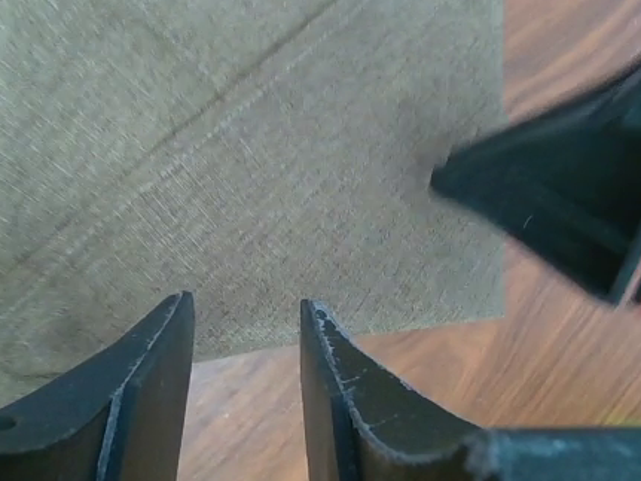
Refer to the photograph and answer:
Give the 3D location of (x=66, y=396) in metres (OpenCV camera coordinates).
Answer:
(-0.037, 0.023, 0.082)

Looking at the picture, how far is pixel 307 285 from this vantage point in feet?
0.824

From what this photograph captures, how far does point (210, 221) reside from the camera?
22.4cm

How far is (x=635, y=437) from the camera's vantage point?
36 mm

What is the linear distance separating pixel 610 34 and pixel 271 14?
228 mm

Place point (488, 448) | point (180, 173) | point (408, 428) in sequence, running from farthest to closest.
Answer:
point (180, 173)
point (408, 428)
point (488, 448)

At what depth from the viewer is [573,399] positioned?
36.1cm

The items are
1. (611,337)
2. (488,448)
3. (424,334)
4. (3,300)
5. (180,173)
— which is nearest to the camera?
(488,448)

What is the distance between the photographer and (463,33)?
0.286 metres

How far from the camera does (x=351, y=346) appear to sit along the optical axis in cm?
11.0

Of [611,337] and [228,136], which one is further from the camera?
[611,337]

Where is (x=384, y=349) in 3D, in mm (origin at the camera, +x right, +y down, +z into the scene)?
(30, 51, 279)

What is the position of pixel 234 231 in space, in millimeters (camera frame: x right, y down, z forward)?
(-35, -4, 230)

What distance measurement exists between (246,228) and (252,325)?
4.0cm

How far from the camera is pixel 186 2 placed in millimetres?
210

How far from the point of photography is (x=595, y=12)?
0.340 metres

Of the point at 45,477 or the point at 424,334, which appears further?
the point at 424,334

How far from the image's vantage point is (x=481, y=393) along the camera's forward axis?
317 millimetres

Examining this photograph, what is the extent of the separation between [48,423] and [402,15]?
0.242 m

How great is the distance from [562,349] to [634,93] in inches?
8.76

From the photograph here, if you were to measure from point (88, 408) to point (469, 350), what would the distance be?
0.847 ft

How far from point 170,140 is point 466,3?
0.167m

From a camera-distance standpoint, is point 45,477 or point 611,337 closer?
point 45,477
